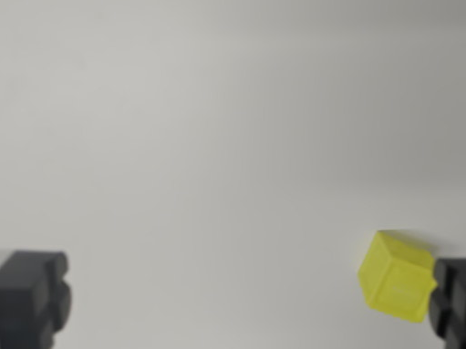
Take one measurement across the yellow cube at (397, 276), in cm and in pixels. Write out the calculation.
Physical size ≈ 8.5 cm
Edges: (385, 313), (411, 234)
Apparent size = √((411 − 385)² + (313 − 234)²) = 83 px
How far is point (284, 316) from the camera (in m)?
0.500
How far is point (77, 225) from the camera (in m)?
0.480
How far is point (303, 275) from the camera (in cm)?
48.7
